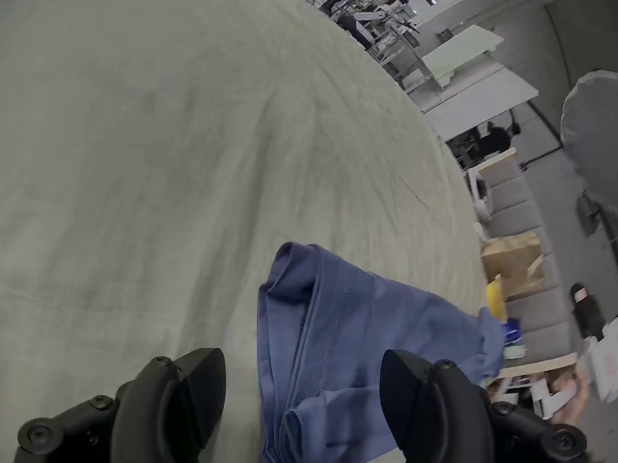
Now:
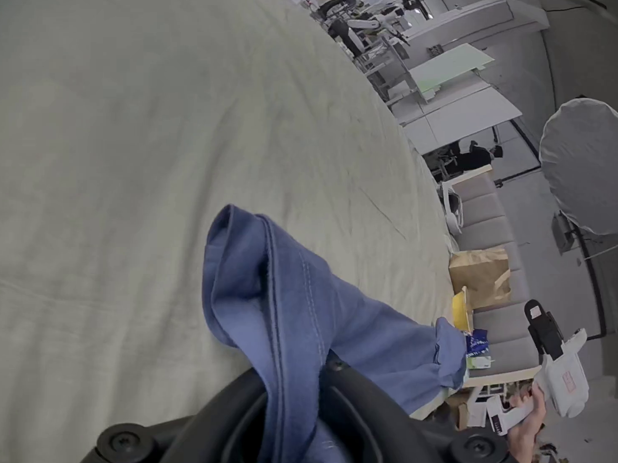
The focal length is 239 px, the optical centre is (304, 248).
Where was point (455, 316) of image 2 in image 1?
[491, 305]
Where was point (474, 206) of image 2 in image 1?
[501, 191]
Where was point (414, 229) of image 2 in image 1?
[450, 218]
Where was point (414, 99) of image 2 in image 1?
[430, 86]
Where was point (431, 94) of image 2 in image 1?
[447, 80]
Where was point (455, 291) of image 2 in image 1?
[489, 280]
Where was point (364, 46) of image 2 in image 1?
[373, 38]
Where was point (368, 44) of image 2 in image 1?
[377, 35]
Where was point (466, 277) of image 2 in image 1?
[499, 265]
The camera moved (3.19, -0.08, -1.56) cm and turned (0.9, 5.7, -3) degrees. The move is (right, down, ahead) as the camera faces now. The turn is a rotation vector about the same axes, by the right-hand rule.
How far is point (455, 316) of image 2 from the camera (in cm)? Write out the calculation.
Match in image 1: (491, 305)
Lens distortion: too large to triangulate
Estimated depth: about 72.4 cm
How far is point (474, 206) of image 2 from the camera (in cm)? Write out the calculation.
Match in image 1: (501, 191)
Lens distortion: too large to triangulate
Estimated depth: about 114.5 cm
